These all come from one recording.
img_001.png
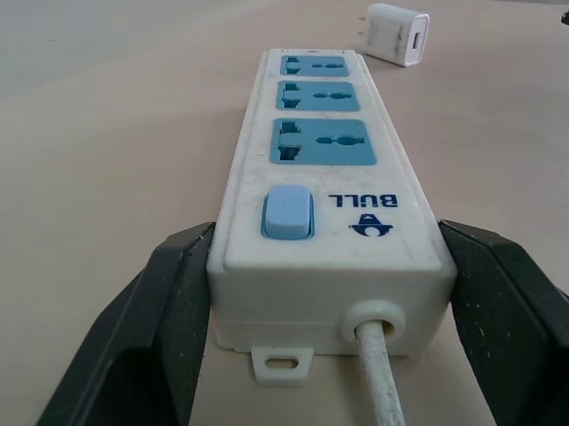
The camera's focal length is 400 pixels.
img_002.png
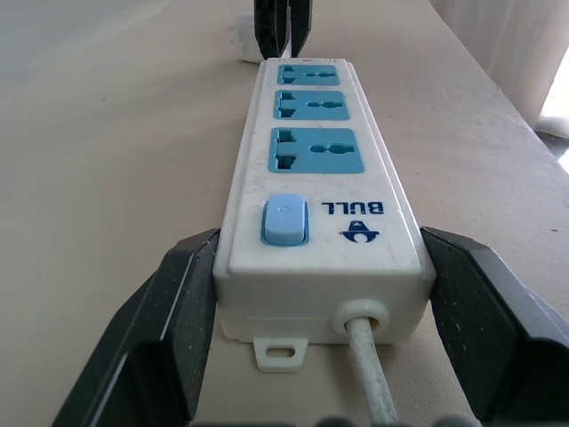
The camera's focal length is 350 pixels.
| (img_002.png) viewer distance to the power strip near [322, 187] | 11.0cm |
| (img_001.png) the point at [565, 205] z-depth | 17.0cm |
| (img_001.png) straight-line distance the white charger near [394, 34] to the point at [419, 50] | 2.7cm |
